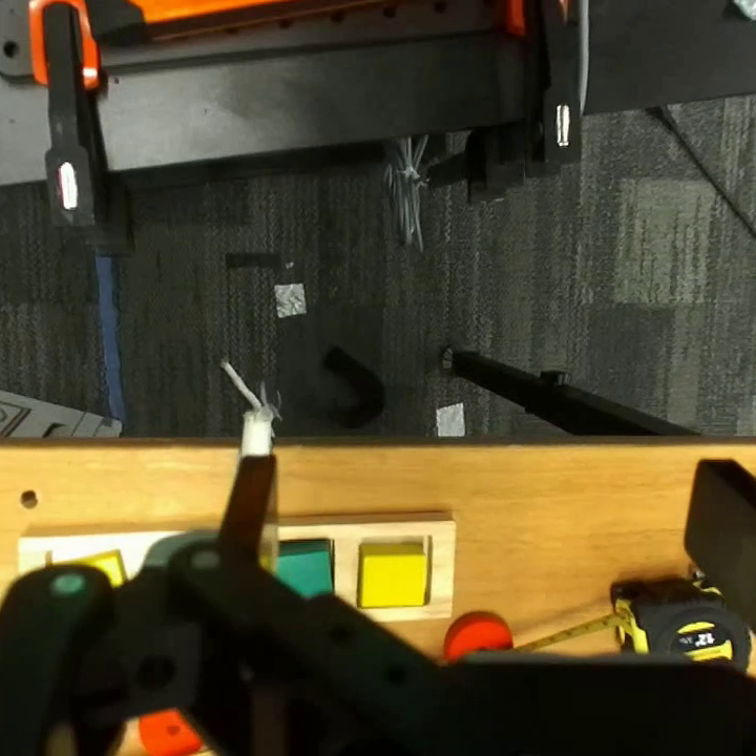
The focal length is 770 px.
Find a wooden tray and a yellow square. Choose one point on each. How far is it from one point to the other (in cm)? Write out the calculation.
Wooden tray: at (442, 578), depth ~ 39.8 cm
Yellow square: at (393, 581), depth ~ 39.0 cm
Difference in the image plane ~ 2.6 cm
Depth difference = 39.8 - 39.0 = 0.8 cm
Distance = sqrt(difference in the image plane**2 + depth difference**2) = sqrt(2.6**2 + 0.8**2) = 2.7 cm
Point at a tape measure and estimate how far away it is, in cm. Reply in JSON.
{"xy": [702, 629], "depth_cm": 40.1}
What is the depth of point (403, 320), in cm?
128.0
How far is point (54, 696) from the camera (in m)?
0.09
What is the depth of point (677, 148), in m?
1.29
